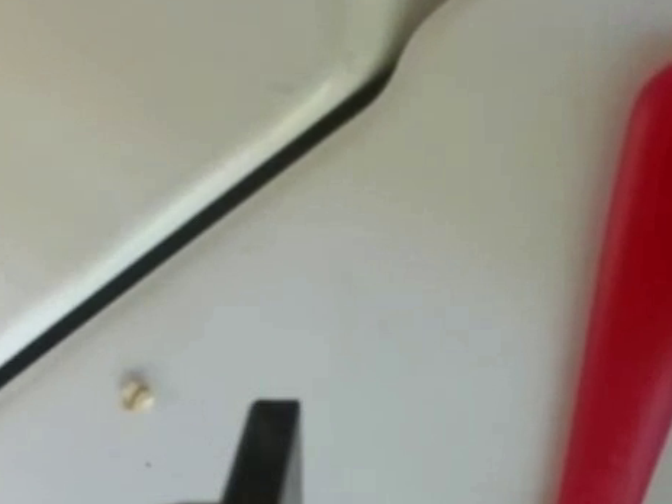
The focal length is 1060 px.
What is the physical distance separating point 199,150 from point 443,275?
0.047 metres

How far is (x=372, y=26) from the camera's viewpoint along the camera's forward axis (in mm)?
176

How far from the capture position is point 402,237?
18.0 centimetres

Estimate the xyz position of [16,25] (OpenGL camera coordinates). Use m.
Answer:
(-0.053, 0.037, -0.183)

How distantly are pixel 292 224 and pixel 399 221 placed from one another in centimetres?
1.9

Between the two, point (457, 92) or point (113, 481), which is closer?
point (457, 92)

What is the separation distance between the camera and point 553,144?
0.172 meters

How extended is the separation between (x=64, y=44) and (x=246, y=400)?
68 millimetres

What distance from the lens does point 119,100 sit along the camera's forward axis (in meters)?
0.184

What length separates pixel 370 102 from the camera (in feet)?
0.593

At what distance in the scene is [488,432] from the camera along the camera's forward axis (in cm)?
18.4

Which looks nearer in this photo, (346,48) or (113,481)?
(346,48)

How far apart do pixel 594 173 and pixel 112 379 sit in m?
0.094

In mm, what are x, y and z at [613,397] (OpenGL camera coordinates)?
(46, -24, -175)

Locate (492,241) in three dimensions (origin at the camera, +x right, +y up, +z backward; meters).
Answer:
(0.026, 0.002, -0.177)

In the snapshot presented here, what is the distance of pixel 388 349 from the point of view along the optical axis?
18.5cm

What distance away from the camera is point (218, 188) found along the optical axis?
18.6 cm

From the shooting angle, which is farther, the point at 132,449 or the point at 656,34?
the point at 132,449

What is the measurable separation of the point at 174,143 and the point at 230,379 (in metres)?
0.043

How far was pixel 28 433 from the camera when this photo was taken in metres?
0.202

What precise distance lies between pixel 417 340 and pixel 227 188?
1.65 inches
